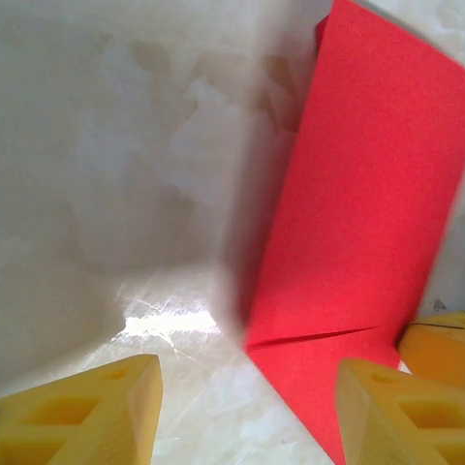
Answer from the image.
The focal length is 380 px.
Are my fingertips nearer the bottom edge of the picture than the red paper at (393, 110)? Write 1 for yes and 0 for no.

1

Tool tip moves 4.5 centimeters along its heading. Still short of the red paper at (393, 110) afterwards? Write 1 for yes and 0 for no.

1

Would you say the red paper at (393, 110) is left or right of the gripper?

right

